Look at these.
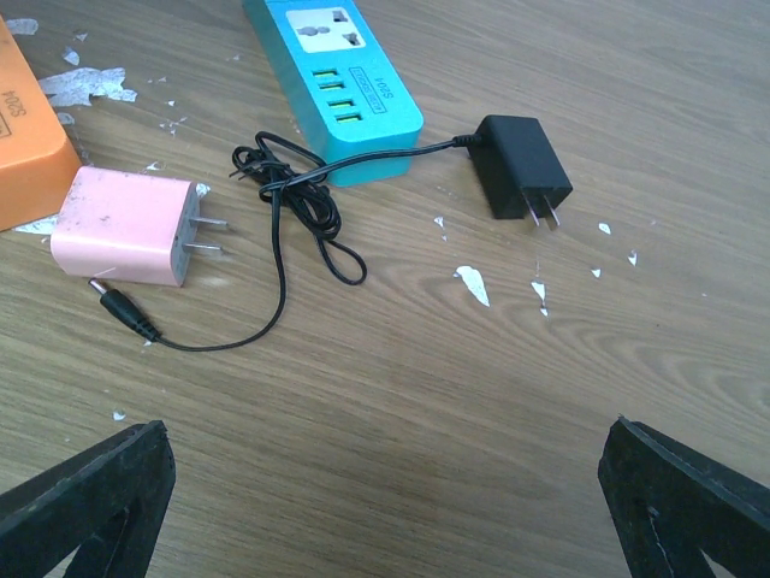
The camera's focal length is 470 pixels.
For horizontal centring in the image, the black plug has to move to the left.
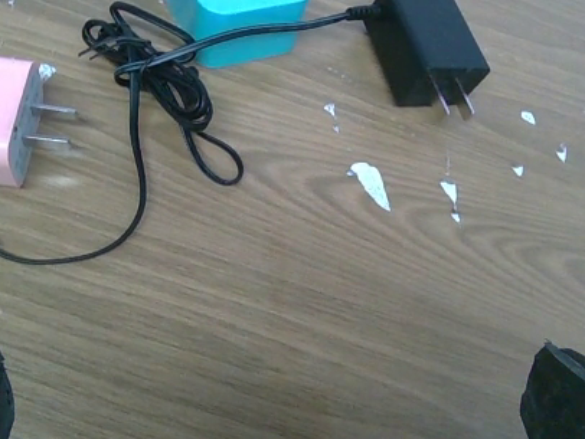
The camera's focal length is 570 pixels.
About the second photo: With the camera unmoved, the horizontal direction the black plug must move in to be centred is left.
